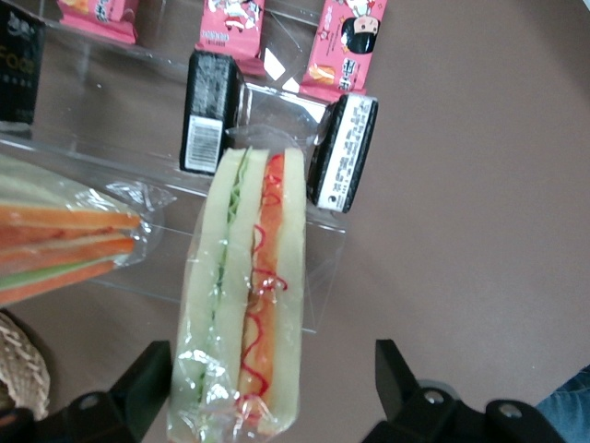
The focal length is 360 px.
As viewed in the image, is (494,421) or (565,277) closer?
(494,421)

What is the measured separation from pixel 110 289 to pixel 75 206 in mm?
233

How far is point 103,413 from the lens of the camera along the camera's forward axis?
9.4 cm

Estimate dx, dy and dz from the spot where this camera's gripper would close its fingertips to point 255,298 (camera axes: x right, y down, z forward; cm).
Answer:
(-1.0, -1.9, 0.6)

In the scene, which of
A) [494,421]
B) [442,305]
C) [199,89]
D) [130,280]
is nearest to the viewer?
[494,421]

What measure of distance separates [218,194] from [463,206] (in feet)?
0.968

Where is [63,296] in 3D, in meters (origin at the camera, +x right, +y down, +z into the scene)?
(-0.252, 0.080, 0.377)

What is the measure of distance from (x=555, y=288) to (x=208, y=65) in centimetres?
43.7

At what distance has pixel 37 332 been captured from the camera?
1.252 ft

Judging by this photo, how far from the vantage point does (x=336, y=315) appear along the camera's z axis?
39.8cm

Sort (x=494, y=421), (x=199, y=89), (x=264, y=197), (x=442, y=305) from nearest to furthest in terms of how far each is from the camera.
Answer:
(x=494, y=421) → (x=264, y=197) → (x=199, y=89) → (x=442, y=305)

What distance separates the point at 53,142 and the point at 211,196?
0.859 ft

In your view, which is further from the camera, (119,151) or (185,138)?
(119,151)

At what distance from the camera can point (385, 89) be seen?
0.358 meters

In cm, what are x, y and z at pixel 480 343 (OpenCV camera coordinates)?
(21.4, 14.3, 41.5)

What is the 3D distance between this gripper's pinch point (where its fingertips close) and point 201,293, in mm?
40

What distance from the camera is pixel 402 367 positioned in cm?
11.3

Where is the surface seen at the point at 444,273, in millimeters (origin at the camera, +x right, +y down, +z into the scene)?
(163, 58, 396)

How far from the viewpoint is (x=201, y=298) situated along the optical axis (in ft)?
0.515

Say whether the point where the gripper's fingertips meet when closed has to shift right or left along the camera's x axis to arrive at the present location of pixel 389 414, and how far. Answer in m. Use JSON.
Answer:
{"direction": "right", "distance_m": 0.039}

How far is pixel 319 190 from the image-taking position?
0.751 ft

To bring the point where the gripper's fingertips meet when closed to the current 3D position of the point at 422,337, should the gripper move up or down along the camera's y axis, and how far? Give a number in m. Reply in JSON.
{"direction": "down", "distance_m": 0.080}

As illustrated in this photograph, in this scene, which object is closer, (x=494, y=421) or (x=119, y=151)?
(x=494, y=421)

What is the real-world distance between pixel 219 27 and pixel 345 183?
0.549 ft

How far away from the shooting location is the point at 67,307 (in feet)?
1.243

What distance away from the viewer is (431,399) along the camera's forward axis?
9.3 cm

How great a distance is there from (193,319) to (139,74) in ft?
0.942
